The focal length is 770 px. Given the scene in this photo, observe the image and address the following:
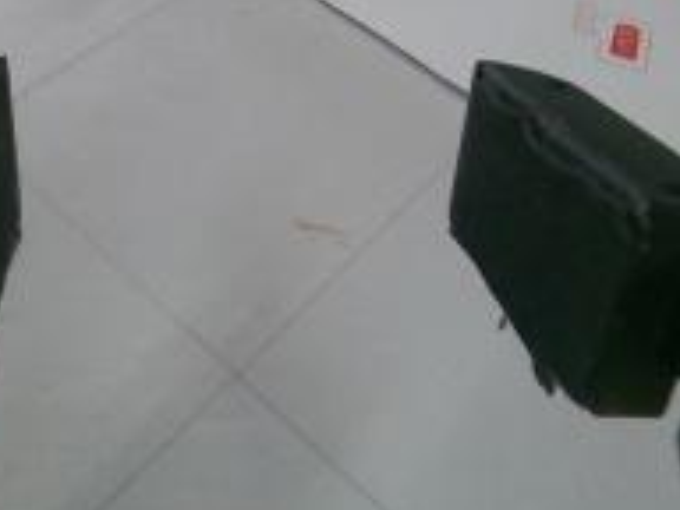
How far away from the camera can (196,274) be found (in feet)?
0.550

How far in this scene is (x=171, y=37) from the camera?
8.07 inches

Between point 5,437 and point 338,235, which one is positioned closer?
point 5,437

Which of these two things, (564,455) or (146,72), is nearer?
(564,455)

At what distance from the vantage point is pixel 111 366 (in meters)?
0.153

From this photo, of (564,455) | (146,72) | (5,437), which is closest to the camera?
(5,437)

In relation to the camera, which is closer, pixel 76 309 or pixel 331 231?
pixel 76 309

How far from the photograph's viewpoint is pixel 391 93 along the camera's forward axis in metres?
0.208

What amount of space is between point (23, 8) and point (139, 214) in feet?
0.259

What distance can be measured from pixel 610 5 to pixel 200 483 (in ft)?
0.611

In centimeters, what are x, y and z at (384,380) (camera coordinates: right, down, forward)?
(0.8, 2.5, 16.4)

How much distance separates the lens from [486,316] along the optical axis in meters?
0.178

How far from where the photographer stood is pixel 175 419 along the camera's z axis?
0.493ft

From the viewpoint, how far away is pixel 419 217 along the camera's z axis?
0.188 m

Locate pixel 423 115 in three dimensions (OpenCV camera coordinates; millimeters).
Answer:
(21, -37, 206)

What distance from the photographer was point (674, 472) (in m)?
0.168

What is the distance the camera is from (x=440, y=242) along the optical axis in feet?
0.608

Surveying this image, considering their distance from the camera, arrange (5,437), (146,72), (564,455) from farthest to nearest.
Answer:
1. (146,72)
2. (564,455)
3. (5,437)

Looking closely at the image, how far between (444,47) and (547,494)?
120mm

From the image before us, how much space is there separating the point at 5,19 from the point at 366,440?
0.146 m

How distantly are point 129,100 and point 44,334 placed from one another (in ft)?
0.223

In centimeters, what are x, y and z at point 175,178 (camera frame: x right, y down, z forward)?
(-3.9, -1.8, 18.0)
